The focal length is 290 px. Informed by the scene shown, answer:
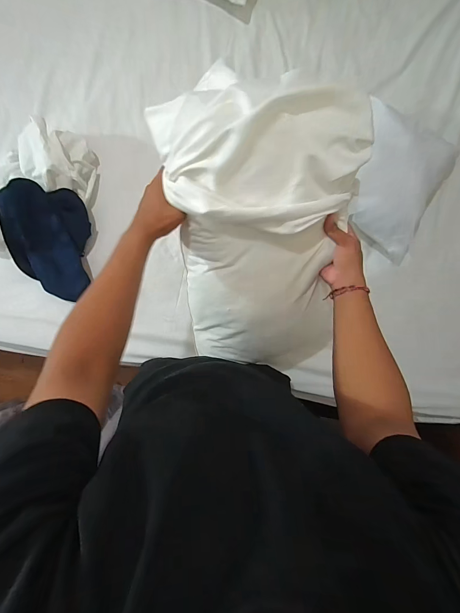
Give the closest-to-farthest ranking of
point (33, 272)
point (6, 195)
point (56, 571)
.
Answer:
point (56, 571) → point (6, 195) → point (33, 272)

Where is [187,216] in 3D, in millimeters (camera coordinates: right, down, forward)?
(-73, -151, 498)

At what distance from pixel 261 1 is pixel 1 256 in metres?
1.116

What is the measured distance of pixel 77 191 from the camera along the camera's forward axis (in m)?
0.816

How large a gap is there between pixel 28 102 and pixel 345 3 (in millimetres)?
1042

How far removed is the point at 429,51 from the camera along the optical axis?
0.936 m

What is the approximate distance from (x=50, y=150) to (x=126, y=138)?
24.0cm

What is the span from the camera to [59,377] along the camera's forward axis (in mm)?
343

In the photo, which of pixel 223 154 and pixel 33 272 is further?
pixel 33 272

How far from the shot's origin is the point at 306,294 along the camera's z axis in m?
0.605

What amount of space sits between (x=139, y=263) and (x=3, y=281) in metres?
0.617

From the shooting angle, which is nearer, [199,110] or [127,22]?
[199,110]

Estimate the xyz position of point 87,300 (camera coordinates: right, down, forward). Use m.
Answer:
(-0.195, -0.006, 0.394)

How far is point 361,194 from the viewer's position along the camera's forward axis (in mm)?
840

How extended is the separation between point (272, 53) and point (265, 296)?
86.2 centimetres

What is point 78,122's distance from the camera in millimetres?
889

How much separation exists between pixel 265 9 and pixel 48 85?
0.720m

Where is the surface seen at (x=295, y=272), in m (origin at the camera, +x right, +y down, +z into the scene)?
(0.125, -0.063, 0.564)

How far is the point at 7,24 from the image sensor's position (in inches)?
34.40

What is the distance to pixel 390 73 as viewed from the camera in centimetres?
95.8

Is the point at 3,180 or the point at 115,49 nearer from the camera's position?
the point at 3,180

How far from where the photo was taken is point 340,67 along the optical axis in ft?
3.027

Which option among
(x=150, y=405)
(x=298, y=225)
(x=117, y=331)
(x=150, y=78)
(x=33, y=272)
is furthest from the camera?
(x=150, y=78)
